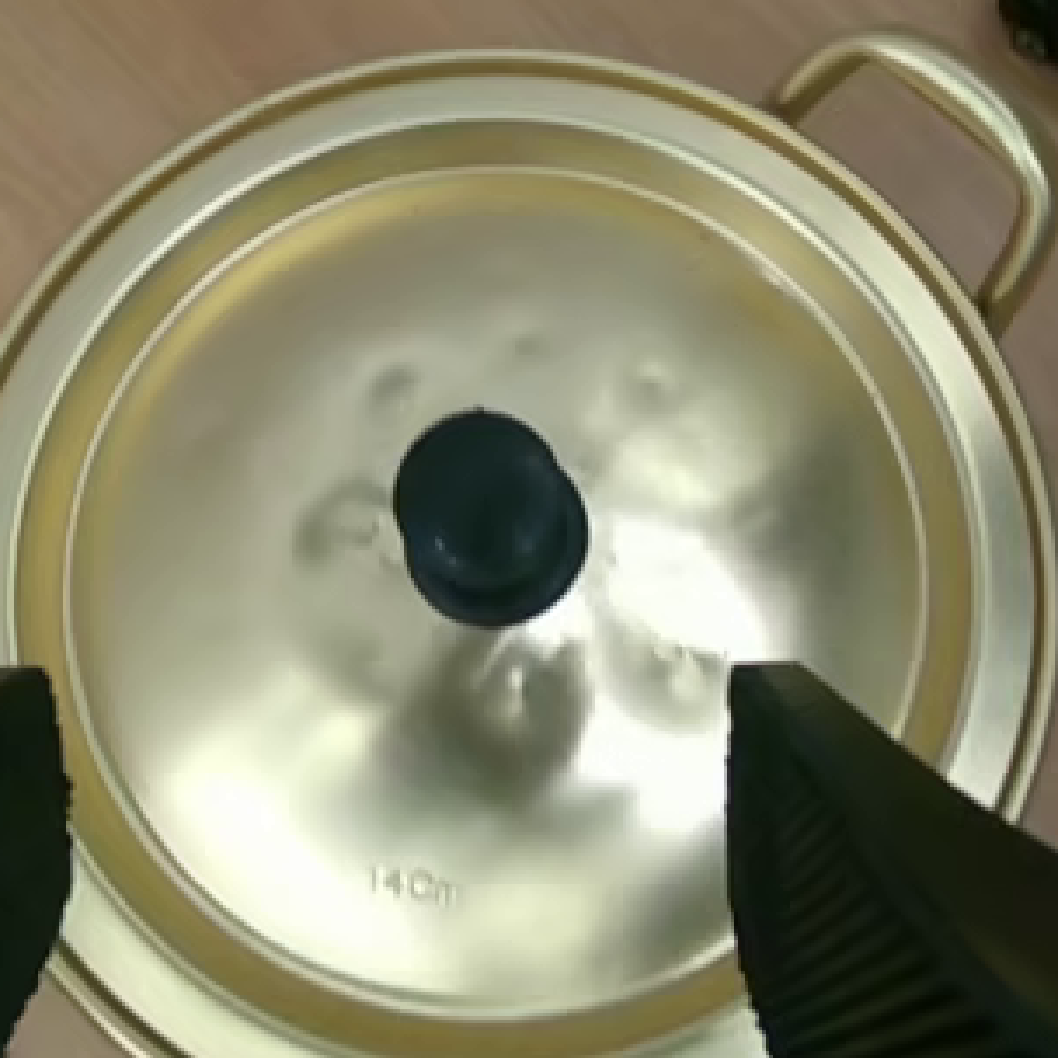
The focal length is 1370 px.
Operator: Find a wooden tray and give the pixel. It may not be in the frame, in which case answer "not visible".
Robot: not visible
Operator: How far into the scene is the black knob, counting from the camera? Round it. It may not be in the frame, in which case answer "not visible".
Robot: around 0.18 m
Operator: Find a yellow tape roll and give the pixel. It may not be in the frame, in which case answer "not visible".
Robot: not visible
